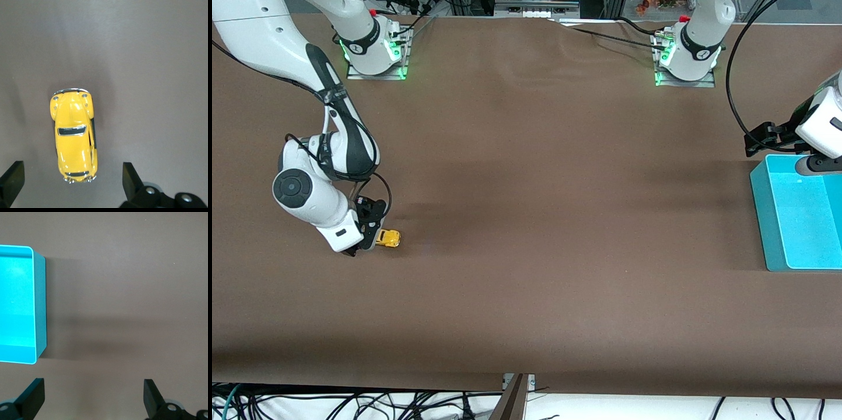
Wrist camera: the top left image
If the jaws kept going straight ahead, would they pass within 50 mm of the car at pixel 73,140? Yes
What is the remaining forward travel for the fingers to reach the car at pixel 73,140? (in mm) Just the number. 7
